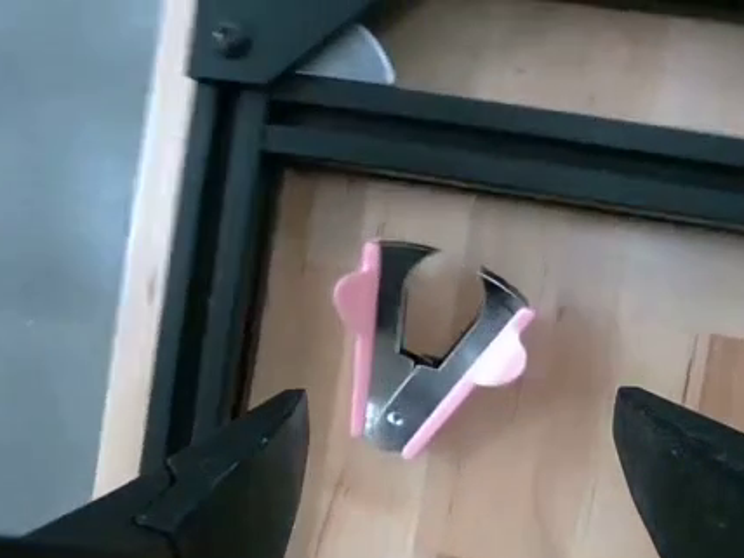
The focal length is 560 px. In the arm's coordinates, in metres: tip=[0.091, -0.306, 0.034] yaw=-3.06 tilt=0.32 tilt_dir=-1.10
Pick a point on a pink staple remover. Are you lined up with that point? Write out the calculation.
Pink staple remover: pixel (397, 397)
Spot straight below the gripper: (475, 381)
Offset right in the image ~ -0.020 m
Offset up in the image ~ -0.005 m
Image right, in the arm's axes = (cos(yaw), sin(yaw)) = (cos(-3.06), sin(-3.06)) = (-0.997, -0.082)
Image up, in the arm's axes = (-sin(yaw), cos(yaw)) = (0.082, -0.997)
Move = offset right * image right + offset up * image up = -0.020 * (-0.997, -0.082) + (-0.005) * (0.082, -0.997) = (0.020, 0.007) m
Goal = tip + move = (0.091, -0.306) + (0.020, 0.007) = (0.111, -0.299) m
Distance to move = sqrt(0.020**2 + 0.007**2) = 0.021 m
Lined up (within 0.02 m)? 0.021 >= 0.02, so no
